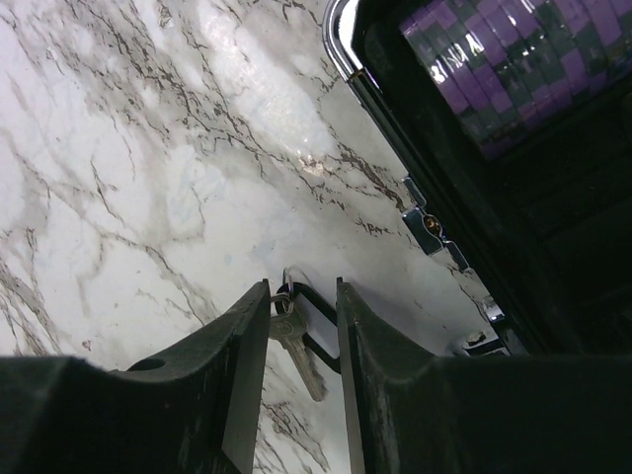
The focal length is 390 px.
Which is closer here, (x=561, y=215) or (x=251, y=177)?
(x=561, y=215)

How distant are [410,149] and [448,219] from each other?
1.9 cm

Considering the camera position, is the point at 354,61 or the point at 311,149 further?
the point at 311,149

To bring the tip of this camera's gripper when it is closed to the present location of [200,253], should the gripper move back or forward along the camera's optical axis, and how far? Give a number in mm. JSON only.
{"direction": "forward", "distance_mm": 25}

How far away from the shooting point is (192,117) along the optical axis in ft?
0.52

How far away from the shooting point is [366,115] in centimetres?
13.1

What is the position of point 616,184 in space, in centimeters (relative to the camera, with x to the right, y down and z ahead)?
(7.9, -1.5, 10.2)

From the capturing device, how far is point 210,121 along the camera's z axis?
0.15 m

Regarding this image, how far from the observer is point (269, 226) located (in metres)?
0.16

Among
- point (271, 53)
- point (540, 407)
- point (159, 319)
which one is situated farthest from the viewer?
point (159, 319)

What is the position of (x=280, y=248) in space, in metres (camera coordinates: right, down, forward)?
(-0.015, 0.004, 0.158)

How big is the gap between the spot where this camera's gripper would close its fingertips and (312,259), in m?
0.01

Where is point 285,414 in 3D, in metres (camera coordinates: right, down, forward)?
(-0.015, 0.082, 0.181)

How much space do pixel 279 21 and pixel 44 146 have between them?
0.14 meters

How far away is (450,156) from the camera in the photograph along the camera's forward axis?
8.6 centimetres

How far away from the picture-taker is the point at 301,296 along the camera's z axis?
15.9cm

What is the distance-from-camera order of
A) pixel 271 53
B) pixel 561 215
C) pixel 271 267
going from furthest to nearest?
pixel 271 267 > pixel 271 53 > pixel 561 215

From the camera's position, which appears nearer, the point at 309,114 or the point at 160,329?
the point at 309,114

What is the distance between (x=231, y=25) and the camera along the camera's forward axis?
5.53 inches

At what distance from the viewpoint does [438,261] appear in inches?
5.32

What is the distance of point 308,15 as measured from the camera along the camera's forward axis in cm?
12.9

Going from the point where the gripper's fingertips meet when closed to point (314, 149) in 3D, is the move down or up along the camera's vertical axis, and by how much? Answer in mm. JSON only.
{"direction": "up", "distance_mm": 52}

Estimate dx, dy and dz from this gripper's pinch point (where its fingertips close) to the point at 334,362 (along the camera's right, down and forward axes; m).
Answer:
(0.013, 0.032, 0.012)

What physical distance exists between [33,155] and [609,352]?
254 mm

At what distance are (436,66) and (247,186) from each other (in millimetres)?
95

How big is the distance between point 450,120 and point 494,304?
4.8 cm

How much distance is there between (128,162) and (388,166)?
0.12 metres
